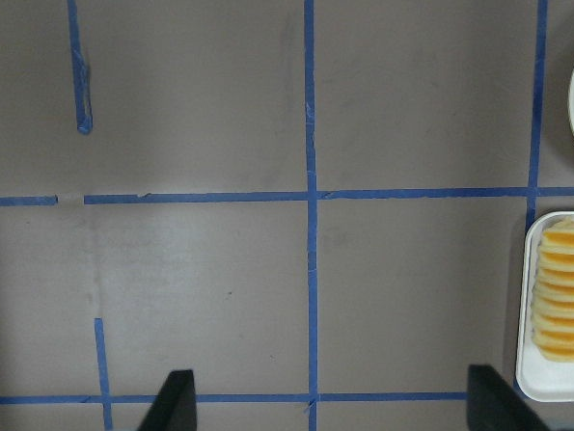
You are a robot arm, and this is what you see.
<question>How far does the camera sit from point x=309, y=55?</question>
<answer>46.2 cm</answer>
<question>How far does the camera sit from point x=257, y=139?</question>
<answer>47.8 cm</answer>
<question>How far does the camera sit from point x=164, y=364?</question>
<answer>52.4 cm</answer>
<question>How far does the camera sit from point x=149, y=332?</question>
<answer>51.8 cm</answer>
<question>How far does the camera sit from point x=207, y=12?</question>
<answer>45.8 cm</answer>
